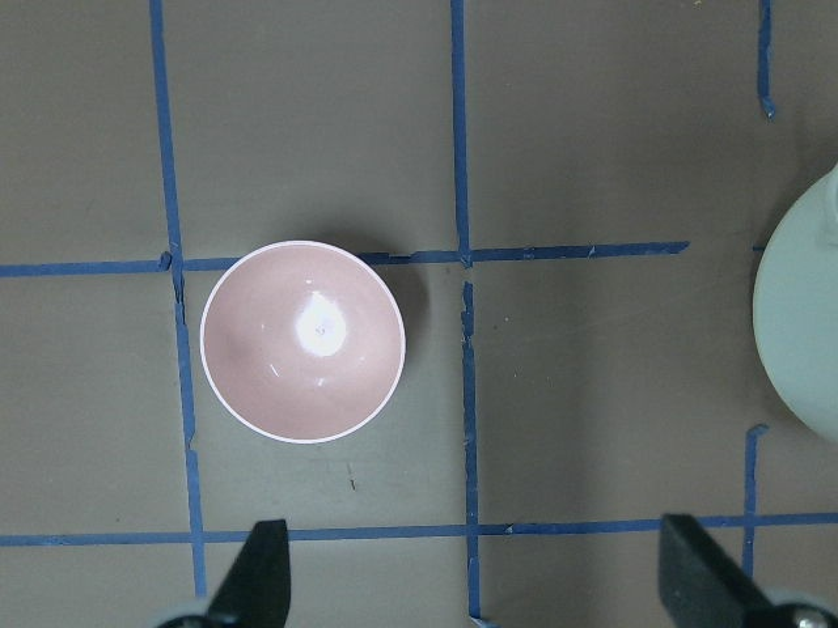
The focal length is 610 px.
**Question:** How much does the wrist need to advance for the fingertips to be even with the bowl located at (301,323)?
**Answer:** ~344 mm

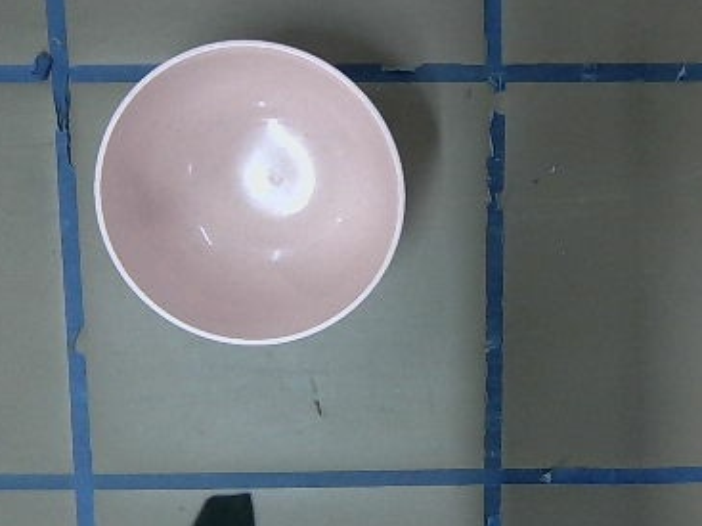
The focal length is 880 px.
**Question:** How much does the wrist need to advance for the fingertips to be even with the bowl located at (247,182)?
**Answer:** ~335 mm

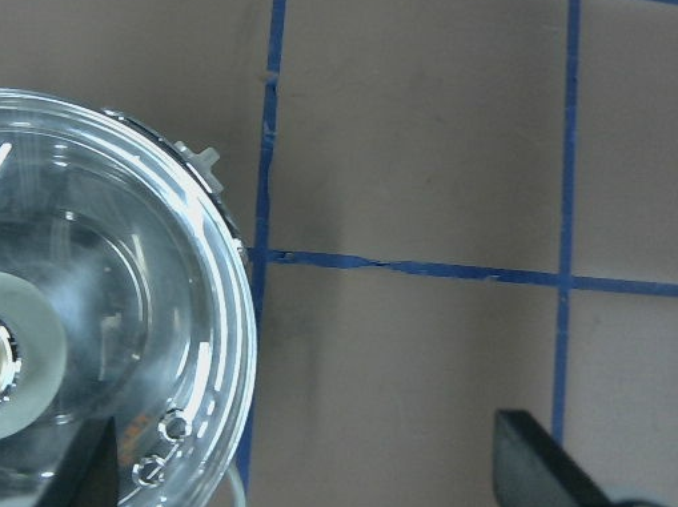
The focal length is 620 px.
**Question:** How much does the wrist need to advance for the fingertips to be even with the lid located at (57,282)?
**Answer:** ~223 mm

